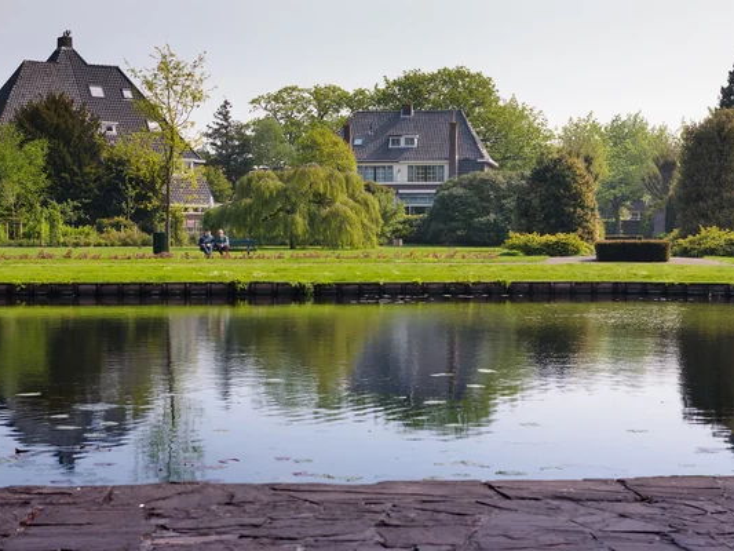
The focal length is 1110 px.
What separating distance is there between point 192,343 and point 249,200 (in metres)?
31.7

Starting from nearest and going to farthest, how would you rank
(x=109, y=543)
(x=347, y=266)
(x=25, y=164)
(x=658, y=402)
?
(x=109, y=543)
(x=658, y=402)
(x=347, y=266)
(x=25, y=164)

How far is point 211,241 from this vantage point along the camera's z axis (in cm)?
4313

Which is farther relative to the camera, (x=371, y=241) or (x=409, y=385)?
(x=371, y=241)

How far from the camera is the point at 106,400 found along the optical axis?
12.6m

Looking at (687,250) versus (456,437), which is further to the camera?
(687,250)

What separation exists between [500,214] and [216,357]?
4808 cm

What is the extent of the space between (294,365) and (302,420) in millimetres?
4390

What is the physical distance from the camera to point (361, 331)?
68.2 feet

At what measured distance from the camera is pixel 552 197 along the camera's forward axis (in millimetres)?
52390

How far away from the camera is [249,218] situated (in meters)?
49.9

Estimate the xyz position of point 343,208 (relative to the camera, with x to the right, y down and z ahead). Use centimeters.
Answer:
(-103, -293, 4882)

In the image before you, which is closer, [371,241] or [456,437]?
[456,437]

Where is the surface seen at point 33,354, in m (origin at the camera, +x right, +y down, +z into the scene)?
(-5.06, 1.20, 16.93)

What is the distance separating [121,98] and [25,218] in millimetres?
22443

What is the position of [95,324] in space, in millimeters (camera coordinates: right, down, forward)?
(-5367, 967, 22061)

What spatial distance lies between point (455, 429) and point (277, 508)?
15.2 ft

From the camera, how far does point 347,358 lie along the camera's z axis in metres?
16.5

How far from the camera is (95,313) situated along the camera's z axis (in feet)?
81.2

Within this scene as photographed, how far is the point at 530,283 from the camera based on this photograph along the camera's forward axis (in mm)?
31131

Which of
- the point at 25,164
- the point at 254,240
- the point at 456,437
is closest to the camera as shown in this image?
the point at 456,437

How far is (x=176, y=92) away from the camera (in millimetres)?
46232

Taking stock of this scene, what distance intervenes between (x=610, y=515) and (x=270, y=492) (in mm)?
2047
